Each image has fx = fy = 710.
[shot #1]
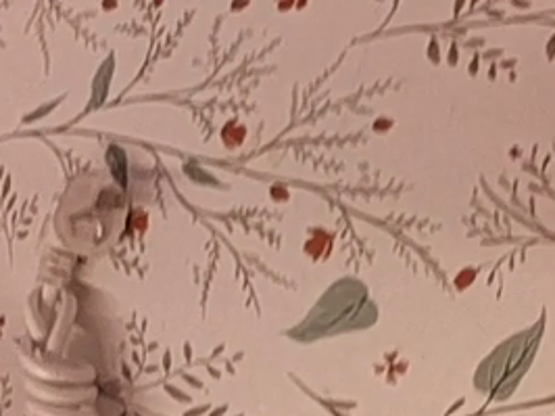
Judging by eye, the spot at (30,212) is 12.0 in from the camera.
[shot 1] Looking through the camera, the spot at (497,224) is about 8.8 in away.
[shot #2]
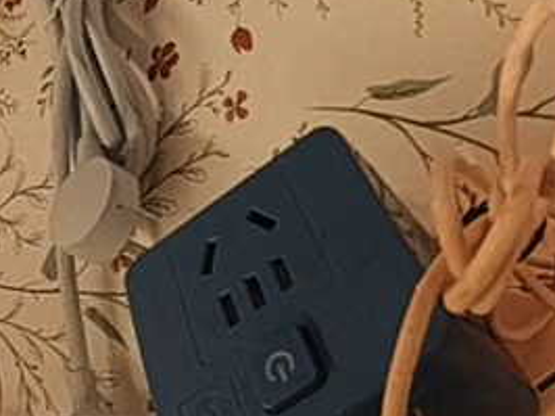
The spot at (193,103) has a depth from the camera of 10.7 in.
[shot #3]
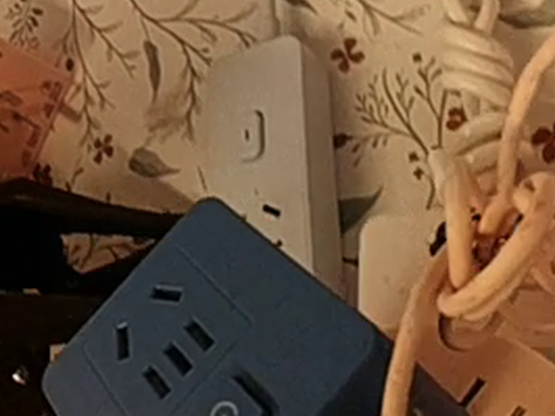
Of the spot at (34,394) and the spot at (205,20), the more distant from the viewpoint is the spot at (205,20).
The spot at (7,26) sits 16.3 in from the camera.
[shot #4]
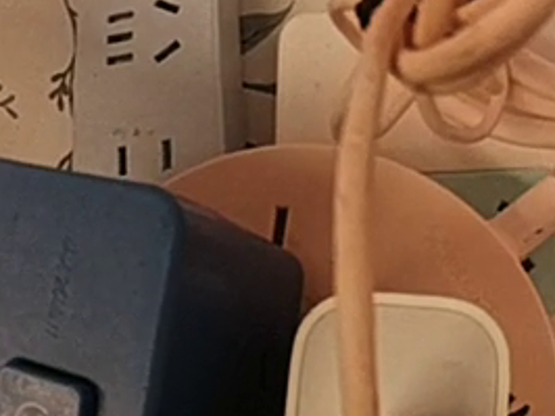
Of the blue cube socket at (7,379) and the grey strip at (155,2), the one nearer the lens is the blue cube socket.
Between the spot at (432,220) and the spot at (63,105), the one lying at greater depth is the spot at (63,105).
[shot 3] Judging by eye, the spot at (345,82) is 10.8 in from the camera.
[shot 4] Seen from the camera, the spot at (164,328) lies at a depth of 3.0 in.
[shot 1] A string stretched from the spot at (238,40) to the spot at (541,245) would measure 5.6 in.
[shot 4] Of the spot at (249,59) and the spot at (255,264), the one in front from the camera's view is the spot at (255,264).
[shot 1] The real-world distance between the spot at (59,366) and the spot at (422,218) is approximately 5.6 in.
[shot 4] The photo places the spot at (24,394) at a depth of 3.0 in.
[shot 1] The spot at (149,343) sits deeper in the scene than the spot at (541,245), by 2.0 in.
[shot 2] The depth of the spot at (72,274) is 10.8 in.
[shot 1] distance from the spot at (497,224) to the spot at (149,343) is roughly 5.4 in
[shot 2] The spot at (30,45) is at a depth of 13.3 in.
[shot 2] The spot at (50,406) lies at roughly 11.3 in from the camera.
